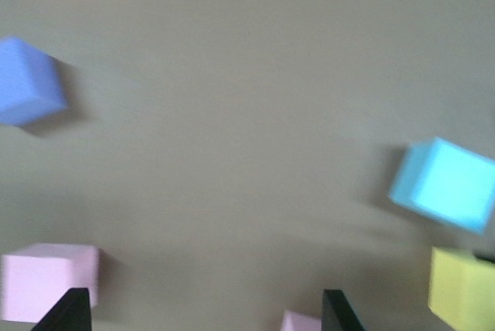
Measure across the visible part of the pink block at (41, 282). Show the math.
Actual size ≈ 8.4 cm
Edge pixels: (1, 281), (95, 284)
Size in the image = √((95 - 1)² + (284 - 281)²) = 94 px
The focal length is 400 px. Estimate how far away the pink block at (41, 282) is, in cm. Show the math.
Depth = focal length · actual size / size in the image = 400 · 8.4 / 94 = 35.7 cm
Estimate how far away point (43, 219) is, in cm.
41.3
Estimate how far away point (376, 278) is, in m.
0.39
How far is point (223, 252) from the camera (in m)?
0.40
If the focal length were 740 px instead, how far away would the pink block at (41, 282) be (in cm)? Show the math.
Depth = focal length · actual size / size in the image = 740 · 8.4 / 94 = 66.1 cm
